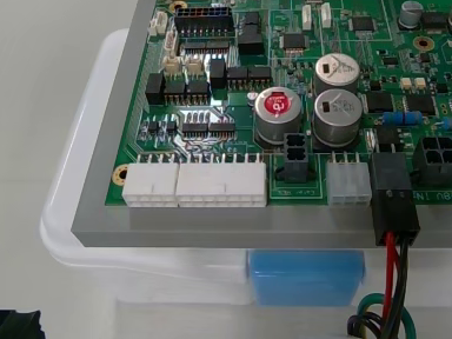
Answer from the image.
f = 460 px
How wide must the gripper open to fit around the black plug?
1.3 cm
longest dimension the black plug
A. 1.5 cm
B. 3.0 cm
B.
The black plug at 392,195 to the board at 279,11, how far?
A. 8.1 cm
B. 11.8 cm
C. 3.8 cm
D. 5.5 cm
B.
